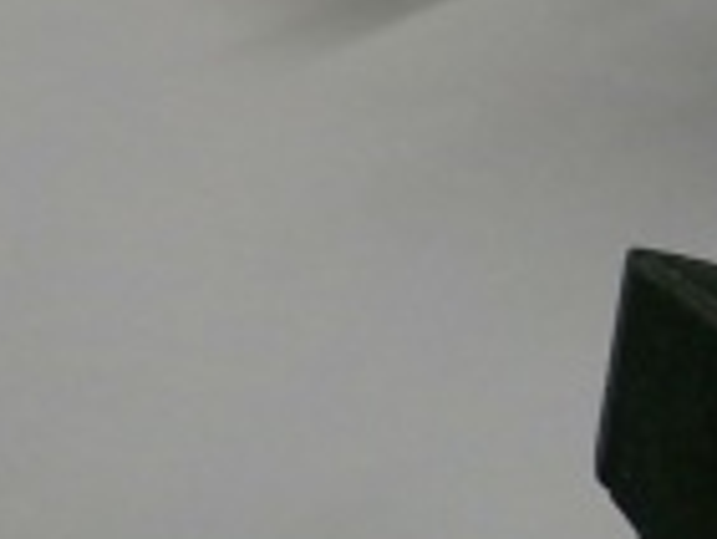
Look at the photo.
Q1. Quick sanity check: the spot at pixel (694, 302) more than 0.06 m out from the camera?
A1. yes

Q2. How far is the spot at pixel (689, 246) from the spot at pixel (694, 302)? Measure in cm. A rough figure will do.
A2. 25 cm

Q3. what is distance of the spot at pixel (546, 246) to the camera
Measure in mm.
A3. 316 mm

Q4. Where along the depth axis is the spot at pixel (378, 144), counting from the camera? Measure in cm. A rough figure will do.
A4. 33 cm

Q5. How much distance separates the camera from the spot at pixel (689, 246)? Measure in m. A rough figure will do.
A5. 0.33 m

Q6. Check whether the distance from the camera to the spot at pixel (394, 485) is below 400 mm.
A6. yes

